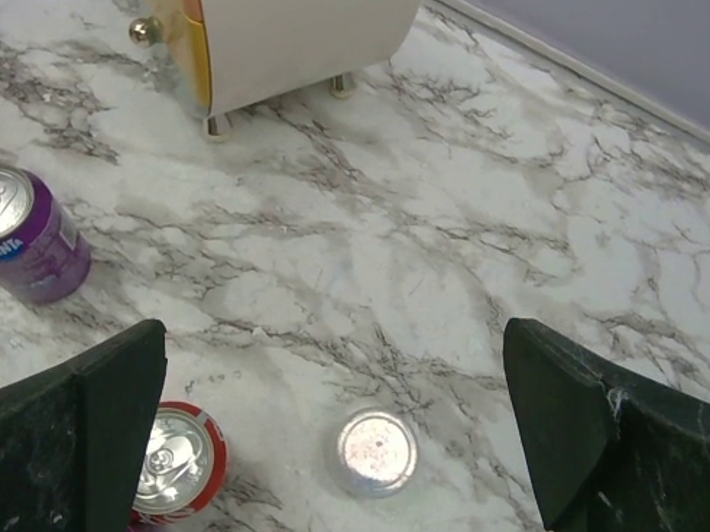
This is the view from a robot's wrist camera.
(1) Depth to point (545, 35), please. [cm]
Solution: 60.7 centimeters
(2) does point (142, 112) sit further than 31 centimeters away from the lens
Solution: yes
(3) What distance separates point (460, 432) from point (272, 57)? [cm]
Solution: 31.2 centimeters
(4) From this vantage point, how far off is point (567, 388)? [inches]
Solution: 4.1 inches
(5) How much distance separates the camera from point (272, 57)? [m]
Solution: 0.382 meters
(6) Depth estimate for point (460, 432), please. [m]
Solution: 0.447 meters
